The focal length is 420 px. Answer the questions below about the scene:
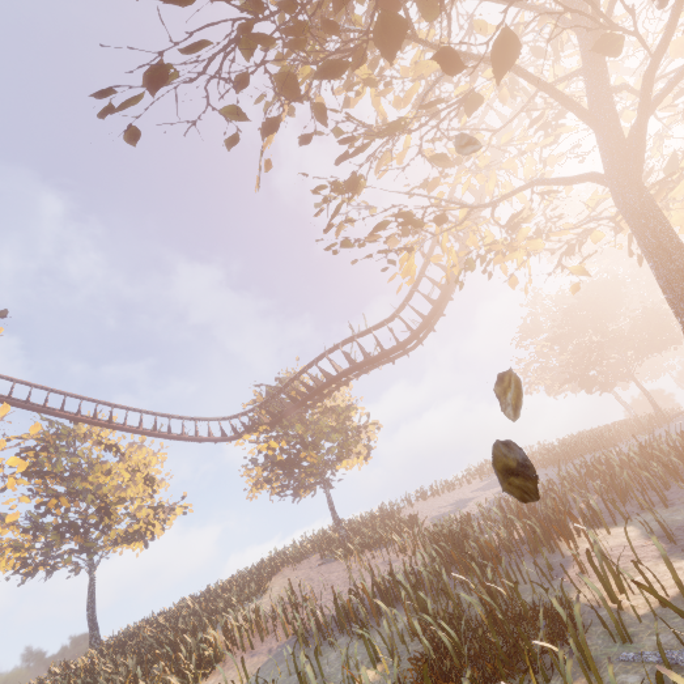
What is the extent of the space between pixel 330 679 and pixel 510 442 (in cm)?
1013

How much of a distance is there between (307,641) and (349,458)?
1651 cm

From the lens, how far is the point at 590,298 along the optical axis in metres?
32.2

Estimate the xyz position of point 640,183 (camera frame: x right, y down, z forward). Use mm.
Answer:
(3698, -1945, 5133)

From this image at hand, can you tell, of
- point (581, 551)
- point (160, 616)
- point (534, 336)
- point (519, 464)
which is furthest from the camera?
point (534, 336)

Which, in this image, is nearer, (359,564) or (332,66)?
(332,66)

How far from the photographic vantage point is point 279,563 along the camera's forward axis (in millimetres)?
27192

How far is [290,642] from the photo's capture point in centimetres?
1237

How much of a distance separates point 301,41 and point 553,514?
40.0 feet

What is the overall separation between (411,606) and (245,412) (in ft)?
59.7

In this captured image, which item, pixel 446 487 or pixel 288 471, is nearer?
pixel 288 471

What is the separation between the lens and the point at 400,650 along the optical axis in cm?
842

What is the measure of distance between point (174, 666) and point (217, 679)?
3.25 m

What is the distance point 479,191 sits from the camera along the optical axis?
20.7 m

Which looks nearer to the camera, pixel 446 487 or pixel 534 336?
pixel 446 487

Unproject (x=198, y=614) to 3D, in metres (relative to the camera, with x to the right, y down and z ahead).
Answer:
(-7.52, 14.35, 21.76)

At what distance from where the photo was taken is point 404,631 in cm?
941

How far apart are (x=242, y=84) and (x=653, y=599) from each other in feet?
31.7

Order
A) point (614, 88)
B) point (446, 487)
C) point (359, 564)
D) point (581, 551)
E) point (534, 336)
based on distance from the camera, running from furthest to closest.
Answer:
point (534, 336) > point (446, 487) > point (359, 564) > point (581, 551) > point (614, 88)

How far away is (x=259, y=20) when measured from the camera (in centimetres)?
526

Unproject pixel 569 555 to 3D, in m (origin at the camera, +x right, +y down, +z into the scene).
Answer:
(5.43, 5.09, 9.61)

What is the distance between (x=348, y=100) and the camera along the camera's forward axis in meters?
11.5

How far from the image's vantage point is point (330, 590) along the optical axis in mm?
16660
